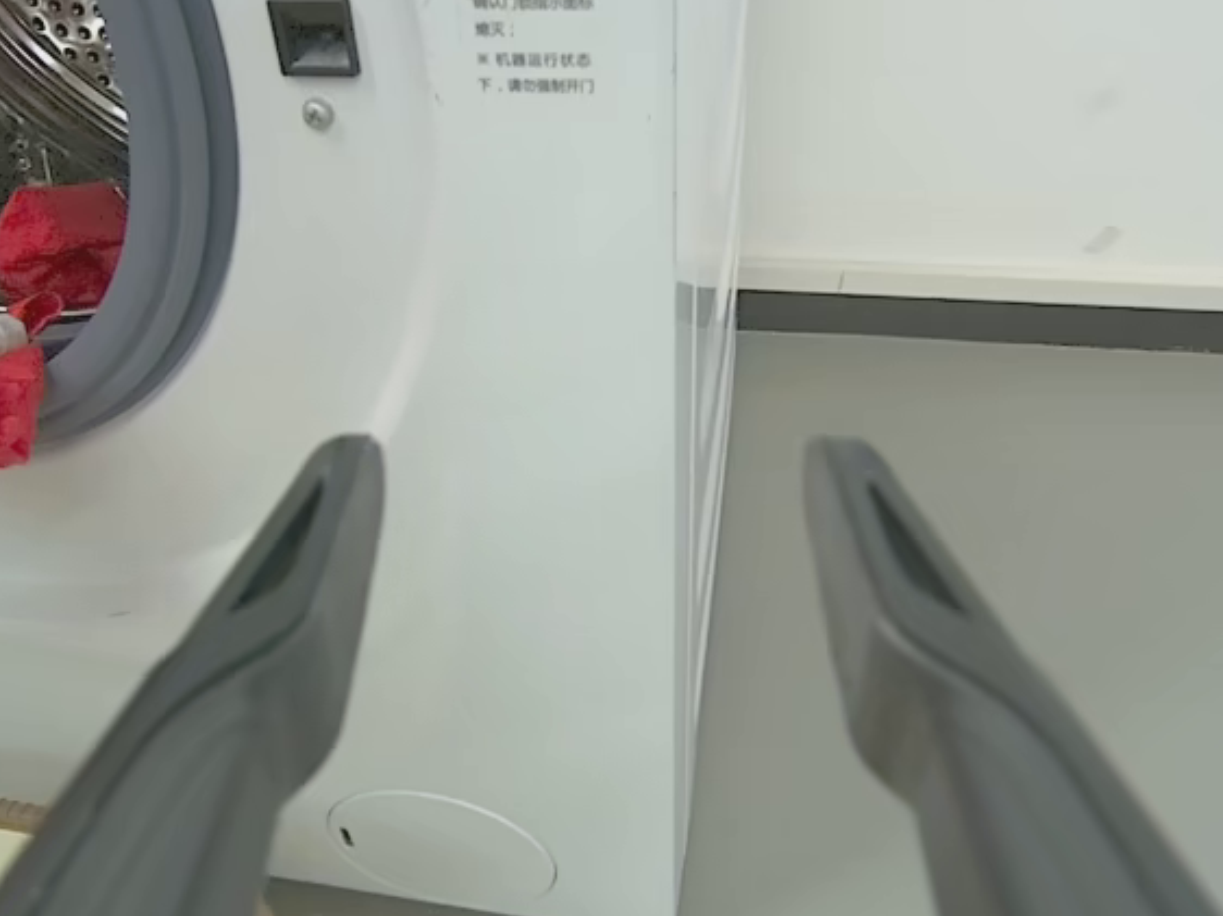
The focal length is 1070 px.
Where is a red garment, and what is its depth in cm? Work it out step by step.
Location: (66, 218)
Edges: (49, 295), (65, 185)
Span in the image = √((65 − 49)² + (295 − 185)²) = 111 px
Actual span ≈ 4.9 cm
Depth = focal length × actual span ÷ span in the image = 1070 × 4.9 ÷ 111 = 47.2 cm
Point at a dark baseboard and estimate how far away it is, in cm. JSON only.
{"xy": [771, 312], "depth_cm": 99.9}
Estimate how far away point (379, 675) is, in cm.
43.5
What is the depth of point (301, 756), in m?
0.087
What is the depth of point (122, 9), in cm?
29.0
